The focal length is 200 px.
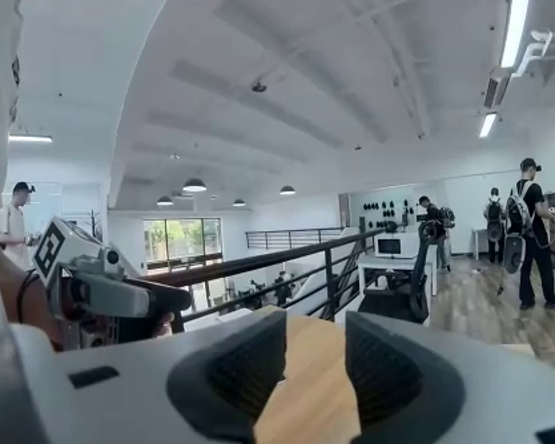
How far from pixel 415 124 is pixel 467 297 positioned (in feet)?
12.72

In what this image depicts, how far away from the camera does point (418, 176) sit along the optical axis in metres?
4.57

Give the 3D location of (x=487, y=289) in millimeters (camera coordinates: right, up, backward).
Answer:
(2974, -1037, -1869)

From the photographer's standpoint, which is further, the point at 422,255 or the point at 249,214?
the point at 249,214

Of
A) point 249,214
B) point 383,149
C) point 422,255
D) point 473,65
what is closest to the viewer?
point 422,255

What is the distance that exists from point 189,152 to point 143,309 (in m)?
5.80

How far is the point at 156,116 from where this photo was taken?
11.806ft

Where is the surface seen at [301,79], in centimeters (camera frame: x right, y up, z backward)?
(32.0, 238.2, -289.3)

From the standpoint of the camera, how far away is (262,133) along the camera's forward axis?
4.78 m

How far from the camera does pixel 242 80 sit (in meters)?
2.93

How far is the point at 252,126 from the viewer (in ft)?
14.54

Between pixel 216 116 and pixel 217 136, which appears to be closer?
pixel 216 116

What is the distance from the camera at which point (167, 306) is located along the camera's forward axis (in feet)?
0.63

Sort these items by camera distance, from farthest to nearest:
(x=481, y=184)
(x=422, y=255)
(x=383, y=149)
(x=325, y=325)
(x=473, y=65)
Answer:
1. (x=383, y=149)
2. (x=481, y=184)
3. (x=473, y=65)
4. (x=422, y=255)
5. (x=325, y=325)

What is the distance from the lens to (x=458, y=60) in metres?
1.64

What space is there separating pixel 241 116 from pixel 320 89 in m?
1.80

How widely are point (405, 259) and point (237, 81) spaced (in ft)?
11.82

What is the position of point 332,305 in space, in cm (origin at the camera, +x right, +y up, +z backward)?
(53.3, -85.5, -190.8)

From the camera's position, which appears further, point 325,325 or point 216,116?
point 216,116

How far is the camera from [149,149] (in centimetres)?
463.0

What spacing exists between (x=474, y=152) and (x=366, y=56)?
3.90 meters

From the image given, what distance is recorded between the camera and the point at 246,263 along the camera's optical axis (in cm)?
123.7

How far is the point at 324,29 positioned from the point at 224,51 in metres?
1.36
